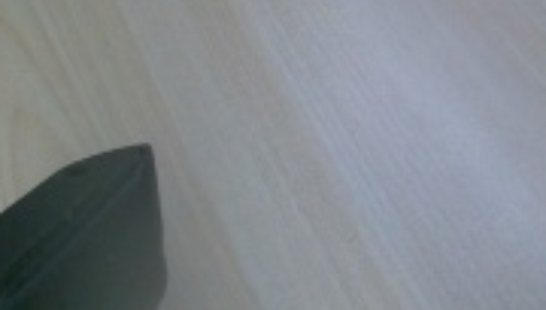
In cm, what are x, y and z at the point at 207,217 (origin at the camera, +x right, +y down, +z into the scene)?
(-1.6, 1.6, 17.7)

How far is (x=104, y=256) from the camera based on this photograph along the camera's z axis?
0.09 m

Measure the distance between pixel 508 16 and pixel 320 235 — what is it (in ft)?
0.27

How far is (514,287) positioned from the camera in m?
0.15

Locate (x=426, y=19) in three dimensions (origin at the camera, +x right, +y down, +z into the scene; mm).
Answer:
(44, -39, 185)

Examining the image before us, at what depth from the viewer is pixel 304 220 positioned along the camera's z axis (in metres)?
0.17

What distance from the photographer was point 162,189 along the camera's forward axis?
184 millimetres

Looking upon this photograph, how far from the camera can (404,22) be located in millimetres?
186

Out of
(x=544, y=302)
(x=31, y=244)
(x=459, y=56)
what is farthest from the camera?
(x=459, y=56)

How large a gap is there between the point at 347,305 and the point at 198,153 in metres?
0.06

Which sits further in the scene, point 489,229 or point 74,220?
point 489,229

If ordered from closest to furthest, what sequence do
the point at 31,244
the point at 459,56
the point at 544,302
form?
1. the point at 31,244
2. the point at 544,302
3. the point at 459,56

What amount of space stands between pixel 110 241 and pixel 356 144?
9.8 cm

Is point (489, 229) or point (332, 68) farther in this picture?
point (332, 68)

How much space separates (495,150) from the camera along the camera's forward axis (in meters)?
0.16

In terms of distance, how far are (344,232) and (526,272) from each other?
4.5cm

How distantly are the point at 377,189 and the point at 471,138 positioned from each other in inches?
1.11

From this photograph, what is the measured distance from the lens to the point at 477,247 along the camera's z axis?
0.15 meters

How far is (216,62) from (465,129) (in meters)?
0.07

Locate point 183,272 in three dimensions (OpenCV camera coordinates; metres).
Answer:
(-0.021, 0.029, 0.173)

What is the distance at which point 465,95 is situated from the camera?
0.563ft

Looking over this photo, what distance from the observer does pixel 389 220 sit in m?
0.16

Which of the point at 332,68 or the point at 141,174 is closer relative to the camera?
the point at 141,174
